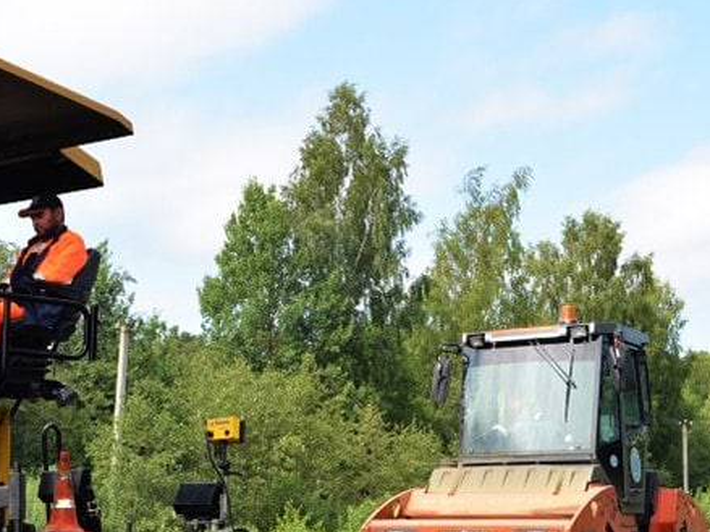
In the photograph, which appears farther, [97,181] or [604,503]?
[604,503]

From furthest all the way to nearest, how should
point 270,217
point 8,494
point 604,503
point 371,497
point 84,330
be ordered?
point 270,217
point 371,497
point 604,503
point 84,330
point 8,494

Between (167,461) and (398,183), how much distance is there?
23.3 metres

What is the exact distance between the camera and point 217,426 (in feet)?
22.2

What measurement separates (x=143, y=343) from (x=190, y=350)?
6.29ft

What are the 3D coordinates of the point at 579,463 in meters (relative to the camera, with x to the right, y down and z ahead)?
(1.63, 1.45, 10.14)

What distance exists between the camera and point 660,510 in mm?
10896

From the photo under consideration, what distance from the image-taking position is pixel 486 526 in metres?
9.28

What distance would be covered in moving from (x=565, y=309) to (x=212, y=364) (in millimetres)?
19222

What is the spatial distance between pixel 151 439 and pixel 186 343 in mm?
21323

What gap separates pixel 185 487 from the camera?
287 inches

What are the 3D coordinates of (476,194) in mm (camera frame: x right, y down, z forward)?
(3911, -2311, 44964)

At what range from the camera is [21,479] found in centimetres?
552

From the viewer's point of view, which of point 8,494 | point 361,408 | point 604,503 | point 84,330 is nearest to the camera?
point 8,494

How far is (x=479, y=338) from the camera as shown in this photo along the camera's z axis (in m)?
10.9

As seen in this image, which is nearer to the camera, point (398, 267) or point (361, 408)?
point (361, 408)

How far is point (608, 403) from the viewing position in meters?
10.4

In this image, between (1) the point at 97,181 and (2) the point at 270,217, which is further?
(2) the point at 270,217

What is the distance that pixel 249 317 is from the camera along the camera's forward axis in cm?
4081

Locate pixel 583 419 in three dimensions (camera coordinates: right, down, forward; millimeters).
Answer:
(1678, 1142, 10280)

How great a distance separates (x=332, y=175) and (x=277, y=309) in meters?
4.66

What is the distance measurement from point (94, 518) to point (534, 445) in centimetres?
434

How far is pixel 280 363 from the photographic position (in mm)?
39598
